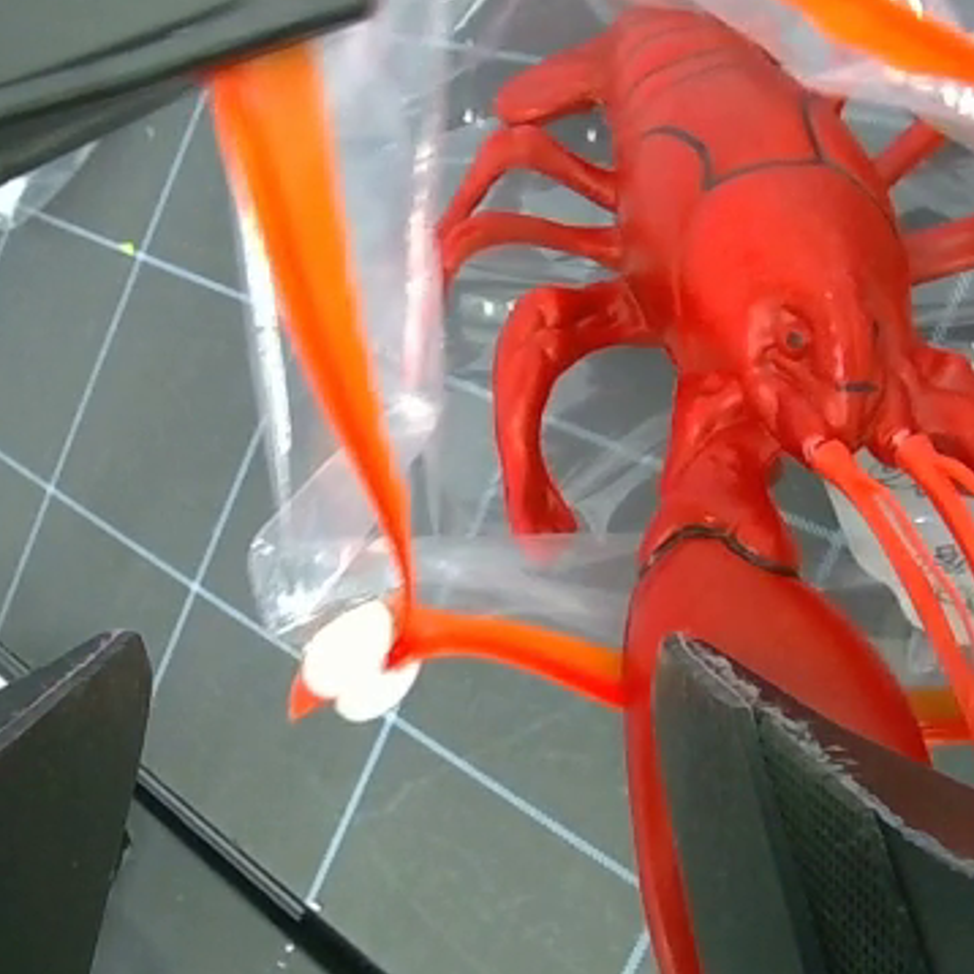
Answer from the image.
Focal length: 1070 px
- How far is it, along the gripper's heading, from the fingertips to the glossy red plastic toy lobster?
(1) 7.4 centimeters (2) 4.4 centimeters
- 1
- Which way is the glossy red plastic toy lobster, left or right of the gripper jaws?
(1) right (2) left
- 1
